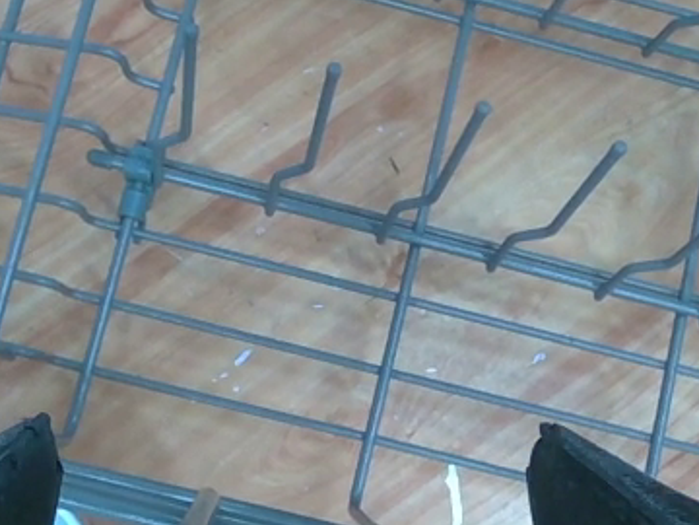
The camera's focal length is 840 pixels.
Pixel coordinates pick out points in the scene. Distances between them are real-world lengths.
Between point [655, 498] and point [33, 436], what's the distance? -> 0.093 m
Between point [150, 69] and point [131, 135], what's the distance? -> 0.031 m
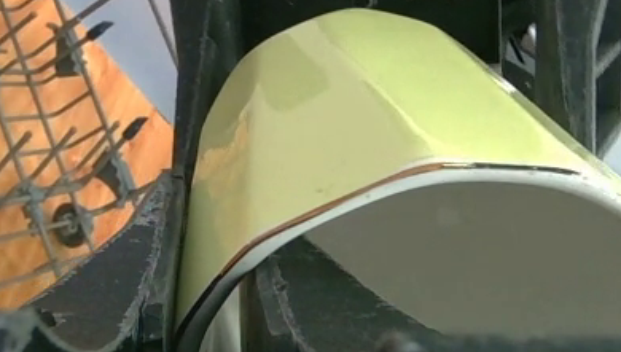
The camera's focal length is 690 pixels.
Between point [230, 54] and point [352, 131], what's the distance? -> 0.110 m
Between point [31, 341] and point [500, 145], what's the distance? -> 0.075 m
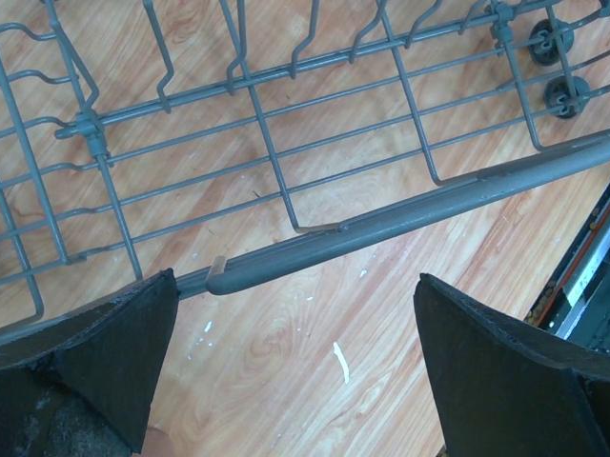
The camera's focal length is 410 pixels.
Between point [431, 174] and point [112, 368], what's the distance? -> 0.279 m
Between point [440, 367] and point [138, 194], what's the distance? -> 0.251 m
